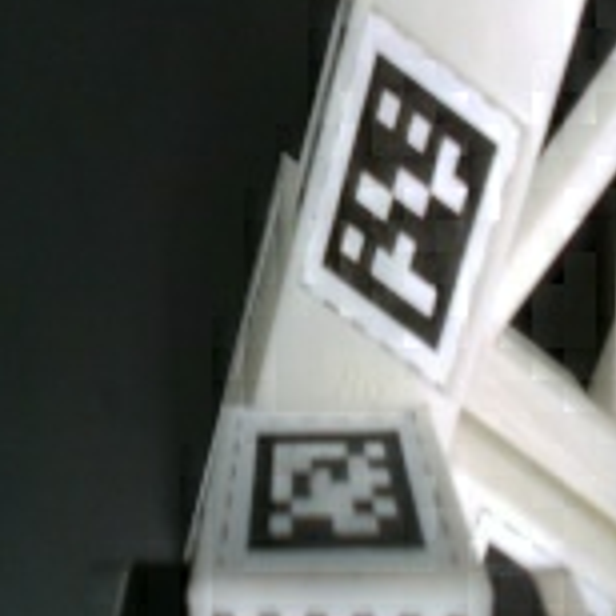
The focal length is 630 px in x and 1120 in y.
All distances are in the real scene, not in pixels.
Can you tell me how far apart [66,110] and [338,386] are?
12.6cm

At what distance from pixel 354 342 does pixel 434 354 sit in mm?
12

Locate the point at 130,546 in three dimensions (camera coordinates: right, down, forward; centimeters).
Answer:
(-6.0, 4.5, 21.3)

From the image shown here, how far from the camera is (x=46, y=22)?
0.607 ft

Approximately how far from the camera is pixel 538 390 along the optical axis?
0.11 metres

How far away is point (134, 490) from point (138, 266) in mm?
44

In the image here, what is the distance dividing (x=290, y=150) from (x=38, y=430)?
0.10 meters

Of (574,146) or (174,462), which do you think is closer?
(574,146)

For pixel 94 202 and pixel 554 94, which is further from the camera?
pixel 94 202

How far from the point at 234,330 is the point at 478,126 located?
0.12 metres

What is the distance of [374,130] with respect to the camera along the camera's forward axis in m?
0.09

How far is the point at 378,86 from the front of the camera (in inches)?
3.64

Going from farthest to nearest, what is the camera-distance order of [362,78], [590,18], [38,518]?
[38,518] → [590,18] → [362,78]

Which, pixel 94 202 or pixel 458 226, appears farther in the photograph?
pixel 94 202

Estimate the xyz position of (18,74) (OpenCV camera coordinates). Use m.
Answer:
(-0.088, -0.040, 0.187)

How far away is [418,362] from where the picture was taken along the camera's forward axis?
9.9 centimetres

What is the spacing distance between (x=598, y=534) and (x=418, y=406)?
0.132 feet

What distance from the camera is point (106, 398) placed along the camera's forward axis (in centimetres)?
20.5

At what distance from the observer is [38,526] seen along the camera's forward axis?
0.693ft

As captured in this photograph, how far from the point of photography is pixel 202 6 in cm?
18.6

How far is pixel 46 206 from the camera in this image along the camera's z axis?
194 mm

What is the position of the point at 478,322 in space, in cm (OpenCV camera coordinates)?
(2.6, 0.1, 9.9)

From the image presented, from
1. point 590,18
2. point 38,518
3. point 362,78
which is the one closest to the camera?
point 362,78
